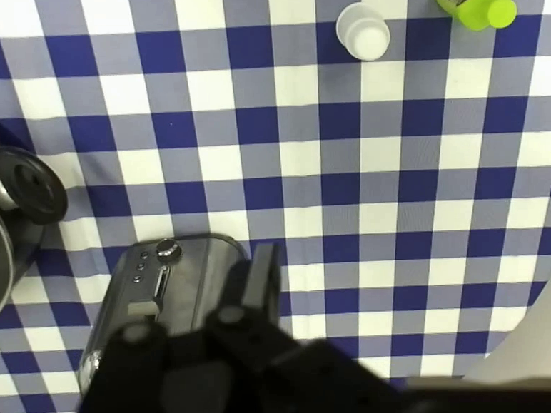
The vector from the surface at (36, 43) to the surface at (49, 205) has a length of 16.0 cm.
The image puts the surface at (36, 43) at a depth of 52.8 cm.
The camera sees the surface at (307, 23) at a depth of 49.8 cm.
From where the picture was taken, the surface at (201, 297) is about 53.4 cm away.
From where the picture was taken, the surface at (49, 205) is about 50.7 cm away.
The range from the camera to the surface at (76, 111) is 56.1 cm.
